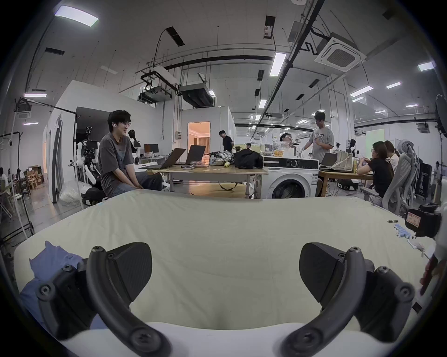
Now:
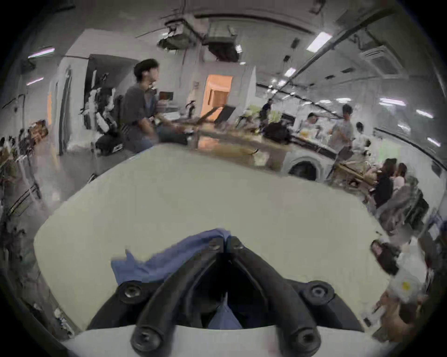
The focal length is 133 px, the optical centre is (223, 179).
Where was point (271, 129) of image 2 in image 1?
[240, 156]
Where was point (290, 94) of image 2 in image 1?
[270, 126]
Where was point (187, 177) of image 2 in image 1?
[143, 215]
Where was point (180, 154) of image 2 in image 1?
[147, 197]
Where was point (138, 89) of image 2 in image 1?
[109, 139]
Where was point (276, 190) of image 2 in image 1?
[244, 216]
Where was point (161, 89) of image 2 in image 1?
[146, 142]
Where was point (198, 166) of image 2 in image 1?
[160, 205]
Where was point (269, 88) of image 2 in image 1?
[249, 125]
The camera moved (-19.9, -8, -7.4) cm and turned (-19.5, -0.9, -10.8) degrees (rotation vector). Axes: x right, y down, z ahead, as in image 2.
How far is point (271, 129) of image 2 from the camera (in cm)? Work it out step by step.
Same point in image 1: (240, 156)
Lens distortion: too large to triangulate
Estimated depth ≈ 110.3 cm
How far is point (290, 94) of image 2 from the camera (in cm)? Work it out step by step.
Same point in image 1: (270, 126)
Lens distortion: too large to triangulate
Estimated depth ≈ 594.9 cm
